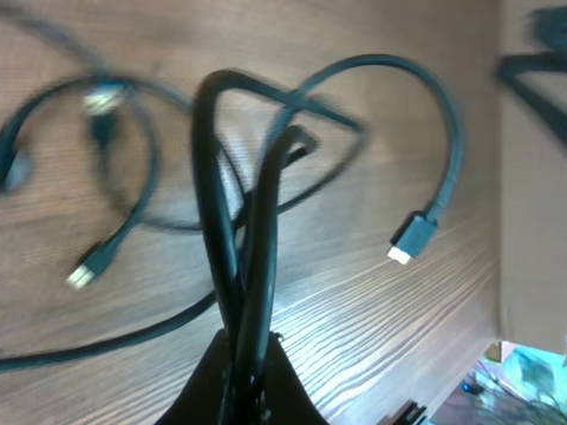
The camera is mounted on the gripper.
Q1. What depth does the camera see the spot at (x=83, y=149) at?
A1. Roughly 0.216 m.

Q2. How far is it from the spot at (x=285, y=201) over to the spot at (x=517, y=221)?
A2. Roughly 0.624 m.

Q3. How much distance separates the camera from the spot at (x=170, y=217)?
A3. Roughly 0.260 m.

Q4. Which of the two, the spot at (x=517, y=221) or the spot at (x=422, y=27), is further from the camera?
A4. The spot at (x=517, y=221).

Q5. Now determine: the spot at (x=106, y=404) or the spot at (x=285, y=201), which is farther from the camera?
A5. The spot at (x=285, y=201).

Q6. I want to know how far the spot at (x=54, y=208) is from the camera.
A6. Roughly 0.206 m.

Q7. what is distance between the spot at (x=106, y=404) and the spot at (x=54, y=208)
A7. Roughly 0.129 m.

